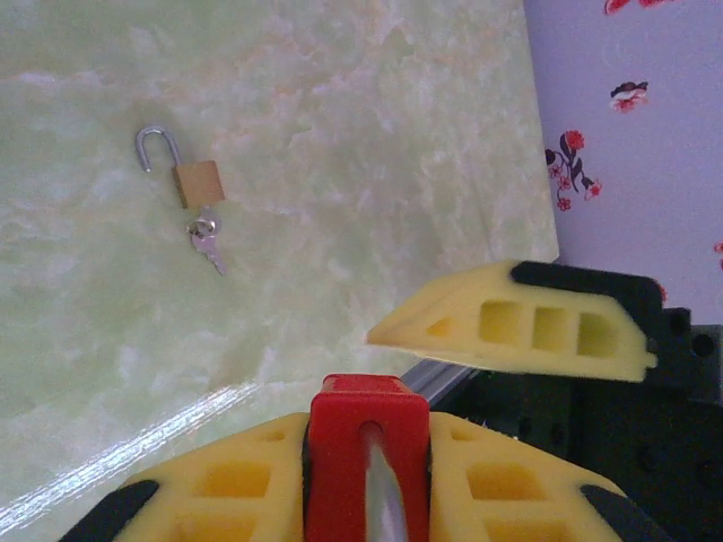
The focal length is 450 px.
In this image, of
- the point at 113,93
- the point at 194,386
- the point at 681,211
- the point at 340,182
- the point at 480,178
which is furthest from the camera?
the point at 681,211

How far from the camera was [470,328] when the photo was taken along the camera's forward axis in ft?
0.340

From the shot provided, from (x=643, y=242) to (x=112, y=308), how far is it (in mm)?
655

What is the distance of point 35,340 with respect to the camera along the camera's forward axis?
0.207 m

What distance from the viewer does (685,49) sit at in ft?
1.725

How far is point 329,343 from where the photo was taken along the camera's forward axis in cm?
33.5

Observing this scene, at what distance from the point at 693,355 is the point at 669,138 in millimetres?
575

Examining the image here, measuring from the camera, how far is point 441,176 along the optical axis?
1.443 ft

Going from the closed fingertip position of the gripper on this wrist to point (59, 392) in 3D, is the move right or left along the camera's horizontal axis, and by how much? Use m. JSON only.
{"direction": "left", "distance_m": 0.148}

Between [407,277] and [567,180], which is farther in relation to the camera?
[567,180]

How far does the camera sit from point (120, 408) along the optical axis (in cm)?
23.3

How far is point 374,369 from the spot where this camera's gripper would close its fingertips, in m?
0.278

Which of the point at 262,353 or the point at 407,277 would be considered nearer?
the point at 262,353

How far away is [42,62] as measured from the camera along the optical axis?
210 mm

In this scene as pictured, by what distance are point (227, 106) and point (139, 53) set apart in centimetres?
5.5

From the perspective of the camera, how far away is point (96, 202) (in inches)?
8.89

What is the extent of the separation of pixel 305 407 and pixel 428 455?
0.838ft

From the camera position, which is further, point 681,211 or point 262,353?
point 681,211

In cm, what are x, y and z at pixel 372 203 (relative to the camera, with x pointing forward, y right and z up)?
(37.0, 0.9, 5.6)

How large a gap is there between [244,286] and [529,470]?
24.0 centimetres

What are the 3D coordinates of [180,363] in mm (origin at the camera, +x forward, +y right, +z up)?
(255, -105, -53)

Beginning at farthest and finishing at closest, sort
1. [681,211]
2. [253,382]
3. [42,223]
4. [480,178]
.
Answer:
1. [681,211]
2. [480,178]
3. [253,382]
4. [42,223]

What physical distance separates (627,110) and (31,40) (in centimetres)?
63.9

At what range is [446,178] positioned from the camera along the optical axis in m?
0.446

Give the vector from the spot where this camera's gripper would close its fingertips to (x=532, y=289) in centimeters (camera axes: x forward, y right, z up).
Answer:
(1.2, 4.0, 2.5)

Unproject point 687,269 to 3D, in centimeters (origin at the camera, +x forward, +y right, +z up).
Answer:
(59.3, 44.0, 0.2)

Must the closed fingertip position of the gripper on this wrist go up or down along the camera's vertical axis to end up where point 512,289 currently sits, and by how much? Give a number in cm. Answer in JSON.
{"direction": "up", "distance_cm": 2.5}
